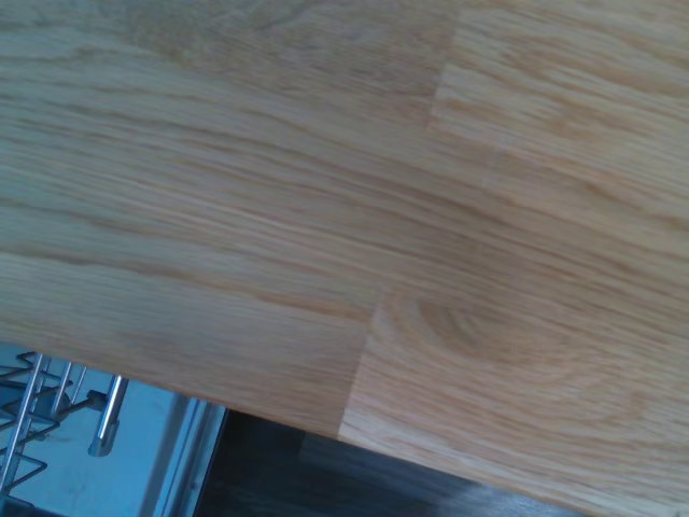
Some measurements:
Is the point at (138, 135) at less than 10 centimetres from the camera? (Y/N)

N

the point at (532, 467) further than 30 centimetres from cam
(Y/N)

N

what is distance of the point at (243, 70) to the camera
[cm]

around 22.4 centimetres

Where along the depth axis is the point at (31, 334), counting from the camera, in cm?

around 22.6 centimetres

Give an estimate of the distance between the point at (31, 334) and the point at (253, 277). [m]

around 0.080 metres

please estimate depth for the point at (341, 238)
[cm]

around 22.3 centimetres

